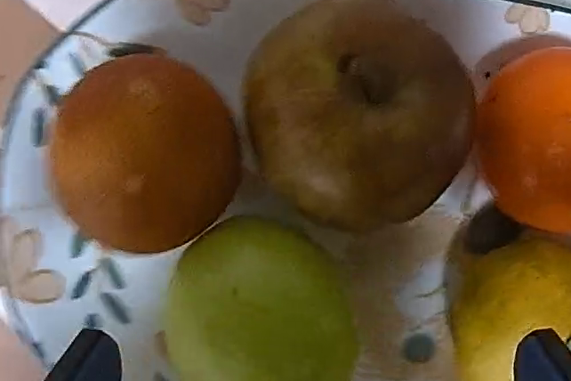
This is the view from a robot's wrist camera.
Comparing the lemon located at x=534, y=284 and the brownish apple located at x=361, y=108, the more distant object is the lemon.
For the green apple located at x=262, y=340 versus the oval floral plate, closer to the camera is the green apple.
